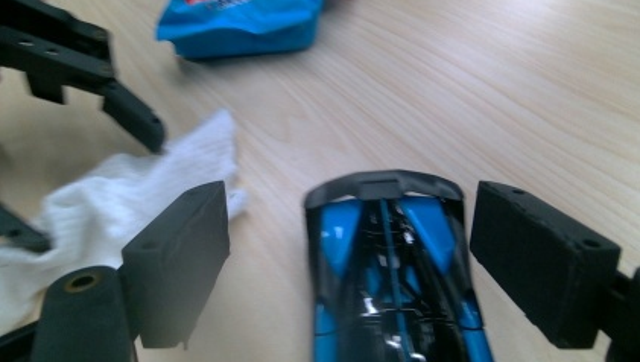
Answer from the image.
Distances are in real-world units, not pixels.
How far is point (379, 294) away from point (193, 216)? A rough figure will do. Say it as you would aloud. -> Seven centimetres.
How far away from the viewer does point (573, 342) sit? A rough figure will do. Say it as you would aloud. -> Seven centimetres.
How far off is point (58, 210) from point (28, 143)? A rough figure will do. Say it as you would aloud. -> Twelve centimetres.
What distance separates point (193, 216) from the camera? A rough figure will do. Say it as you would aloud. -> Eight centimetres.
How much distance separates the camera from point (28, 143)? A rough figure will do. Say it as you would aloud. -> Twenty-three centimetres.
